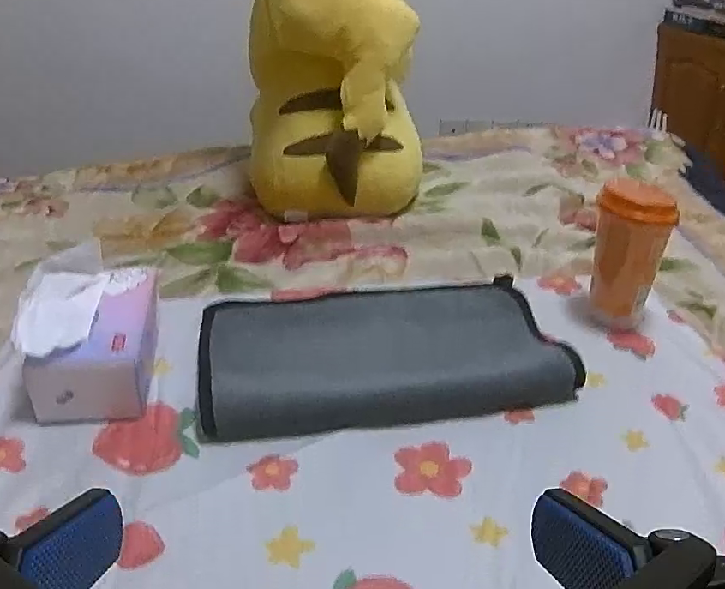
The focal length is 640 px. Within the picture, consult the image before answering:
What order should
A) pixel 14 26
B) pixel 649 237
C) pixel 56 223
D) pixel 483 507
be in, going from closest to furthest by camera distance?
pixel 483 507 → pixel 649 237 → pixel 56 223 → pixel 14 26

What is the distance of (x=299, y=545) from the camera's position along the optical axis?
366 millimetres

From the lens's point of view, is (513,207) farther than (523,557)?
Yes

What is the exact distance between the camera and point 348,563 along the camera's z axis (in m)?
0.35

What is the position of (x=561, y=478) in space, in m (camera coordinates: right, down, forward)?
(0.142, 0.127, 0.421)

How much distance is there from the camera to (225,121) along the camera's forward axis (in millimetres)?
1766

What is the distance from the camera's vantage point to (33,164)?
1.69m

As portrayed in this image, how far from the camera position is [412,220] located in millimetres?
844

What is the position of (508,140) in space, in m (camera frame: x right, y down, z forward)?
(0.273, -0.290, 1.149)

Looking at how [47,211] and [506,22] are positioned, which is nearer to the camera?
[47,211]

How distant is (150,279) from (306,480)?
244 mm

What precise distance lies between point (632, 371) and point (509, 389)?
0.14 metres

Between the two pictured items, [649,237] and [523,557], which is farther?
[649,237]

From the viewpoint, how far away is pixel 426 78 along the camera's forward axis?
1.84 meters

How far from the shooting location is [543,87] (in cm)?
191.6

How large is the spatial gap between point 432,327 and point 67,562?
485 millimetres

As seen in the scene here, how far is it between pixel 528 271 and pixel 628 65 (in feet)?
5.12

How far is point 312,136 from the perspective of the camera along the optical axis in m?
0.80

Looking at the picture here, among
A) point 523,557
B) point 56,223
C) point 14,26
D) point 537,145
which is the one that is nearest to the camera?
point 523,557

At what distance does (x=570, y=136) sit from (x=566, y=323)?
0.70m

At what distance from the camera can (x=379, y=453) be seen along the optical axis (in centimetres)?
44.2

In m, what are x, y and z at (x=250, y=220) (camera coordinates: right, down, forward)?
(-0.153, -0.103, 0.869)

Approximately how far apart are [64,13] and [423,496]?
1673 millimetres
